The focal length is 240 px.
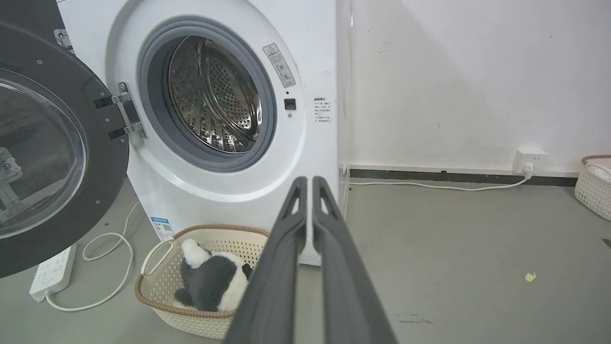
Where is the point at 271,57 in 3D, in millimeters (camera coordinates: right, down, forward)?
(-61, -207, 431)

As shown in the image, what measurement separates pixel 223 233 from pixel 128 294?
329 millimetres

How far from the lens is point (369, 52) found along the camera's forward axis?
0.838m

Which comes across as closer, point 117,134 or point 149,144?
point 117,134

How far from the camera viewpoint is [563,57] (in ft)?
2.317

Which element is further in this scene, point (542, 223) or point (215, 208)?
point (542, 223)

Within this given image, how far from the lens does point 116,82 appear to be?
0.541m

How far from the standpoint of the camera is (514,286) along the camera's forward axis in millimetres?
574

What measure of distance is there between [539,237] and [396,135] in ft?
1.843

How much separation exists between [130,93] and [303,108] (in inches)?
16.70

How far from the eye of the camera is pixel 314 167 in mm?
499

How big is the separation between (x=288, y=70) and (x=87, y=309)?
83.1 cm

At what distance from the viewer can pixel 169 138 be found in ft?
1.907

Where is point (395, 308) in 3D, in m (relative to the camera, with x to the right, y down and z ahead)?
(0.221, 0.340, 0.563)

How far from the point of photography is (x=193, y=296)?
54.8 centimetres

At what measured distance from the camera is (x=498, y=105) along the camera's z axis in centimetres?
82.2

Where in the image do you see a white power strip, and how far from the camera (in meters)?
[53, 269], 0.716 meters

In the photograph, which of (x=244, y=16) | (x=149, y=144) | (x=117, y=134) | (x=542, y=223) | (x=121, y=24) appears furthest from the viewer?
(x=542, y=223)
